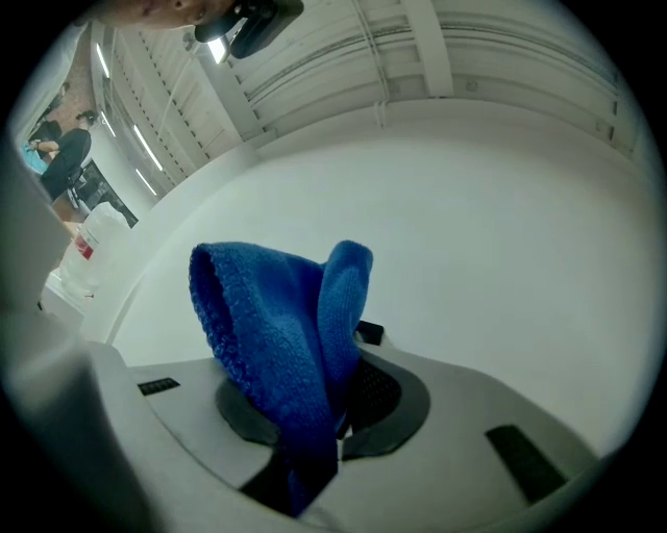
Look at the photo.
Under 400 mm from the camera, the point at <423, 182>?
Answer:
Yes.
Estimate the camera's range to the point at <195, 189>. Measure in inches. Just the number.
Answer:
29.8
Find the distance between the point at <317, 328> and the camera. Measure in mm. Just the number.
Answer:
80
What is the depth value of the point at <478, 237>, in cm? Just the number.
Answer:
12.7
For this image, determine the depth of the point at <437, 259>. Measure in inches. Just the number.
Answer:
5.2
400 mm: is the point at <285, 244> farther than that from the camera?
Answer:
No.
